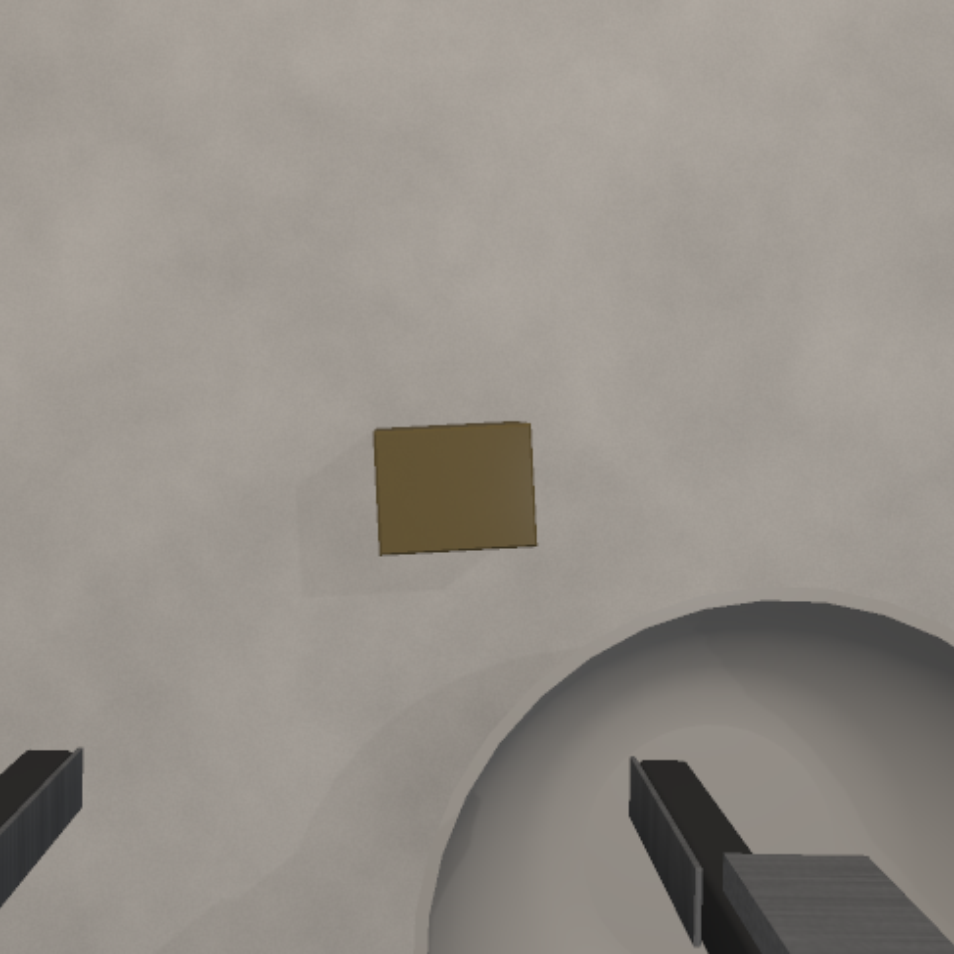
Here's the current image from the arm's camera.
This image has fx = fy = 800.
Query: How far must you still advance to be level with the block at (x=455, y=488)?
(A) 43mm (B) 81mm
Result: (A) 43mm
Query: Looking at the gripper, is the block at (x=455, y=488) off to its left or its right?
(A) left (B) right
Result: (B) right
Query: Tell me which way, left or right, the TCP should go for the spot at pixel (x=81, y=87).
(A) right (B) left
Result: (B) left
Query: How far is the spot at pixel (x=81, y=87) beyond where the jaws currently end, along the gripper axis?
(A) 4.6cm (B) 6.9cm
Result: (B) 6.9cm
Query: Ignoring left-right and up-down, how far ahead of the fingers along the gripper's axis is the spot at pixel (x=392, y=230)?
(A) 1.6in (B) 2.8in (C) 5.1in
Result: (B) 2.8in
